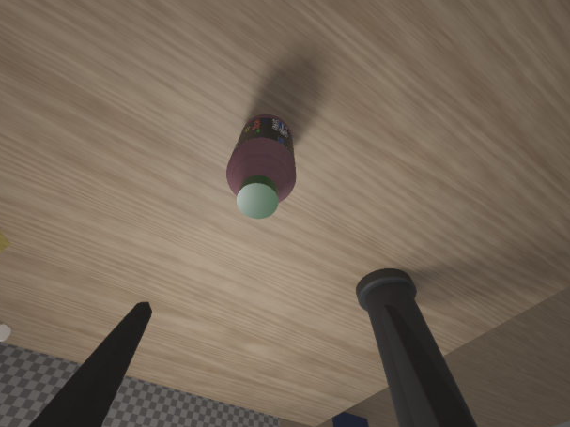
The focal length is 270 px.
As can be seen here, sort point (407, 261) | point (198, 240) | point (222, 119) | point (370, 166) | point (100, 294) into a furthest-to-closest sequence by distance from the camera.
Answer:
point (100, 294)
point (407, 261)
point (198, 240)
point (370, 166)
point (222, 119)

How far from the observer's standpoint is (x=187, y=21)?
24.1 centimetres

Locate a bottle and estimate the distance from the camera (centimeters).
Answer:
(262, 166), 20.0 centimeters

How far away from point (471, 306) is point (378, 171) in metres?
0.327

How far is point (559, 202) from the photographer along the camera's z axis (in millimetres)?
352

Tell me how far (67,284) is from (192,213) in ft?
0.892

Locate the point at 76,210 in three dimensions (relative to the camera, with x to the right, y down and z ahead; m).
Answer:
(-0.280, -0.004, 0.352)

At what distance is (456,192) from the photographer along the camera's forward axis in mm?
343

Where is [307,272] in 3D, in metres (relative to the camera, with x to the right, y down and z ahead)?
(0.035, 0.093, 0.420)

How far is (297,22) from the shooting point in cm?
24.3

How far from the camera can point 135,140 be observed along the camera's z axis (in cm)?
30.1

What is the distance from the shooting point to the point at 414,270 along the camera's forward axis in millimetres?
419

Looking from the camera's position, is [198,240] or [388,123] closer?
[388,123]

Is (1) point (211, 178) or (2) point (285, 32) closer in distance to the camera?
(2) point (285, 32)

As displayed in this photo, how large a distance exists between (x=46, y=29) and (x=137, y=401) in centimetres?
87.7

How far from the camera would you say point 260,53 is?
0.840 feet

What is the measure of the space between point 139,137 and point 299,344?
45.9 cm

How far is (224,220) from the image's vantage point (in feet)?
1.191
